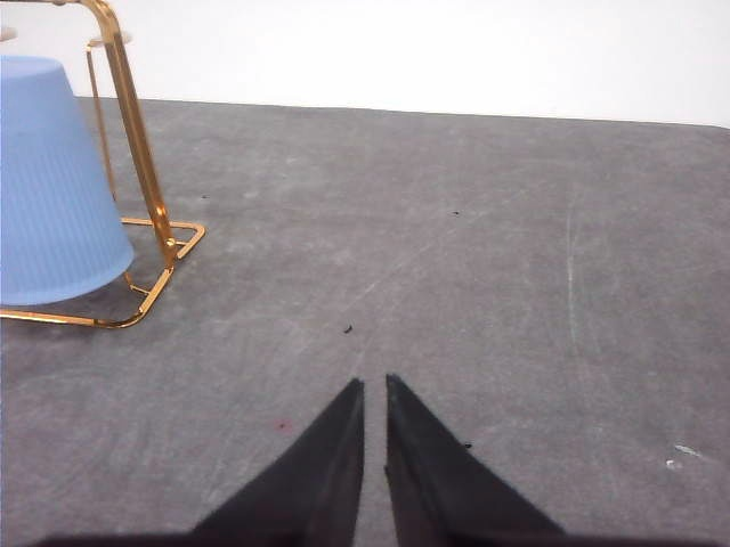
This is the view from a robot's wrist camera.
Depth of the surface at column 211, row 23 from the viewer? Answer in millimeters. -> Roughly 657 mm.
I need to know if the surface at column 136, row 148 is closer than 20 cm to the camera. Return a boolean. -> false
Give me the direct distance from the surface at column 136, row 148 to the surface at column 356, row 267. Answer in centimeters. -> Close to 16.1 cm.
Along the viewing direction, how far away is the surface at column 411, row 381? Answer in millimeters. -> It's roughly 281 mm from the lens.
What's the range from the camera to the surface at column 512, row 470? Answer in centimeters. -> Somewhere near 23.6 cm.
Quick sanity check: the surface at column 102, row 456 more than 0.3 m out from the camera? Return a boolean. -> false
